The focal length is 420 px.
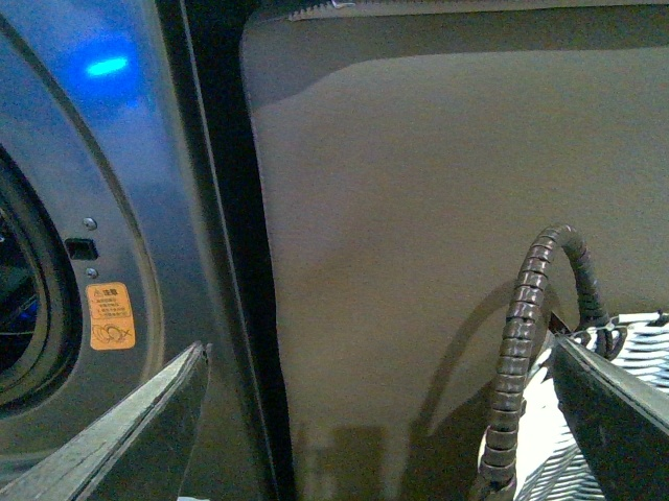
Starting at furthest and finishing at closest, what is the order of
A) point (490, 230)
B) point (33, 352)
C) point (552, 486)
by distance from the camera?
point (552, 486), point (33, 352), point (490, 230)

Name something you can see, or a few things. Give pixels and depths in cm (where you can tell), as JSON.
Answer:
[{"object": "ribbed grey hose", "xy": [517, 356], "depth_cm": 15.3}, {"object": "white slatted basket", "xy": [557, 472]}, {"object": "tan panel", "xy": [439, 209], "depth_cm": 25.6}]

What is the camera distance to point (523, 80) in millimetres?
215

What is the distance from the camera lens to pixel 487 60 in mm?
211

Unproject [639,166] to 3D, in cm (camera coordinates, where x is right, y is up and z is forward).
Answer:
(17.2, 5.0, 23.3)

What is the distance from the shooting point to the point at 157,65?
206 mm

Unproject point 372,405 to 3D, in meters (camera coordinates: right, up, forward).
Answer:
(0.032, -0.128, 0.352)

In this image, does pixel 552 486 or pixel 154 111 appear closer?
pixel 154 111

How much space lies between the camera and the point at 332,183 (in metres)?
0.253

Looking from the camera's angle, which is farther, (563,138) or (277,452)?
(277,452)

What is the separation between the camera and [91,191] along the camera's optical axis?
24.7 cm

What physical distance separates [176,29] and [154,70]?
0.077 ft

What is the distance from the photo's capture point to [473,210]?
10.02 inches

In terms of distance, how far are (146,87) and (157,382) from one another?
0.180m

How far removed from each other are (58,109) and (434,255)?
9.18 inches

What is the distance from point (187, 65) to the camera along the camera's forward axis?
218 mm

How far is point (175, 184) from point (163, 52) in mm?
69

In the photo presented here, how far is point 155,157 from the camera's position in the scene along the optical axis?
0.754 ft
